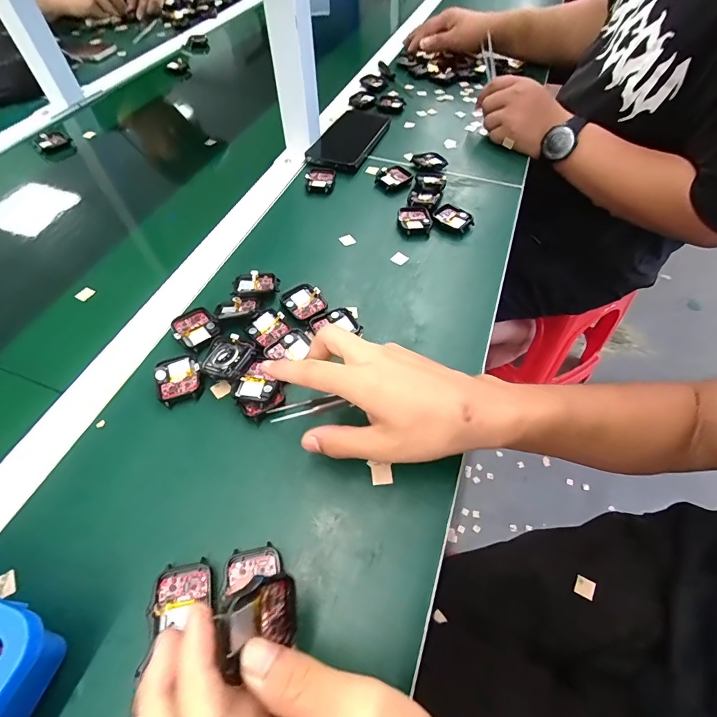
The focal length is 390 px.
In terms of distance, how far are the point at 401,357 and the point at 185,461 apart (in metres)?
0.196

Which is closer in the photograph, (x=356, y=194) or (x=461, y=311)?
(x=461, y=311)

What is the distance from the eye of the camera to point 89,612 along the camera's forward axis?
261 mm

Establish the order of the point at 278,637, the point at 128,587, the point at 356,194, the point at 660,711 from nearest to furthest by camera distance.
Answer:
the point at 278,637 → the point at 128,587 → the point at 660,711 → the point at 356,194

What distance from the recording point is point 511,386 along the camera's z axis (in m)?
0.292

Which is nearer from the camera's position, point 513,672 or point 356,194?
point 513,672

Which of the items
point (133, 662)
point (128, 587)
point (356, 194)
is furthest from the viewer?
point (356, 194)

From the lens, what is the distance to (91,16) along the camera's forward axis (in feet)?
2.801

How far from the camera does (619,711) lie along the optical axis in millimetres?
317

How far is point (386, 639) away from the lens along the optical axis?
240 millimetres

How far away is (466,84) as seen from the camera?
72.2cm

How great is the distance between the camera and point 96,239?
2002 millimetres

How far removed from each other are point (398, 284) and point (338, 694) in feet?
1.126

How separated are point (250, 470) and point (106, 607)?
12.5 cm

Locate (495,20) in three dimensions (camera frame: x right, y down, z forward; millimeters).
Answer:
(253, -624, 715)

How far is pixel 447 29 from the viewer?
2.409 feet

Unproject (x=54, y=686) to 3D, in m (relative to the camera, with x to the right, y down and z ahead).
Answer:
(-0.184, 0.198, 0.234)

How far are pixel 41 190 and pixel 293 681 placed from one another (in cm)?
275.7

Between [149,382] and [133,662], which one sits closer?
[133,662]

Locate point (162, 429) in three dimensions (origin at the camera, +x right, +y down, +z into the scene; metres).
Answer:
(-0.165, 0.060, 0.325)

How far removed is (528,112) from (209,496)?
0.653m

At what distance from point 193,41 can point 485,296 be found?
87.9 cm

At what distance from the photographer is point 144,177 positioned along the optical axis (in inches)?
54.41
